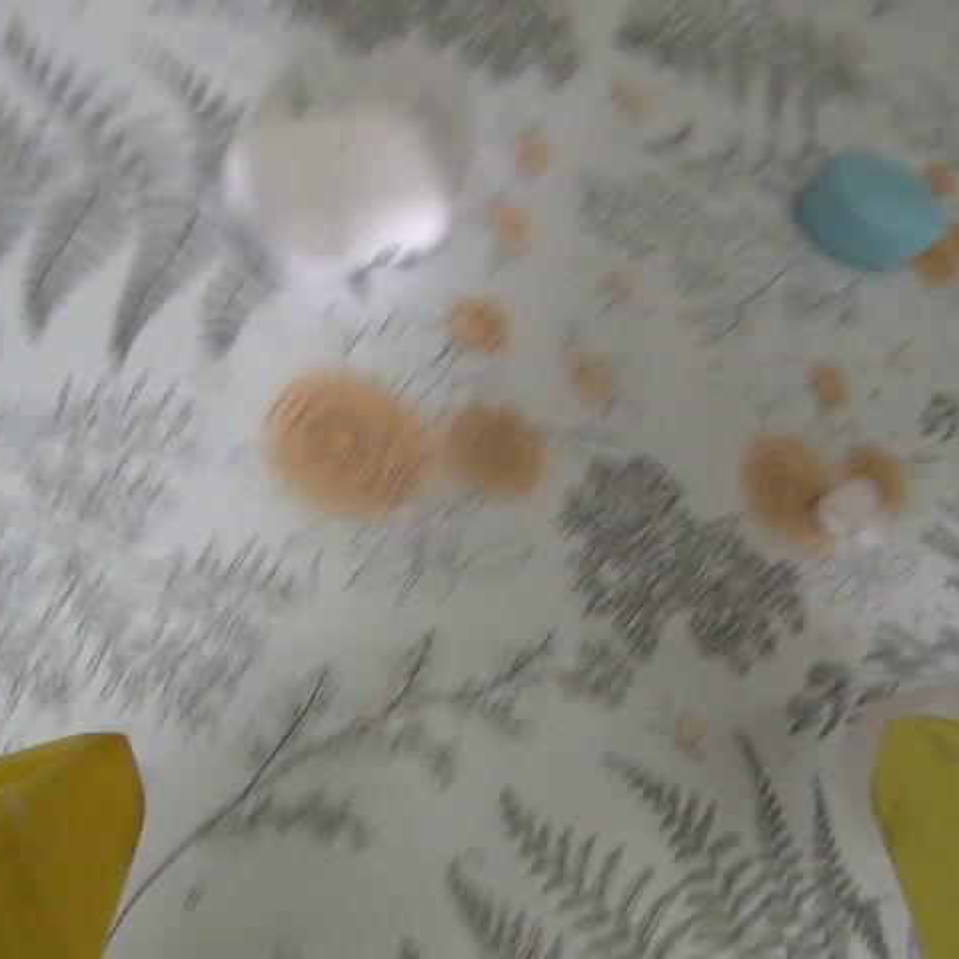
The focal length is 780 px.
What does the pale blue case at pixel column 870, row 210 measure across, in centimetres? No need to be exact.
5

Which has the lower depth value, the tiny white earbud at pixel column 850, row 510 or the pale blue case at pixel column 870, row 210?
tiny white earbud

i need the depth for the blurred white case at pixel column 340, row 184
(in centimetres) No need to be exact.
20

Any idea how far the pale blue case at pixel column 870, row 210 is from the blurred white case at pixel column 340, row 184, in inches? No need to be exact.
8

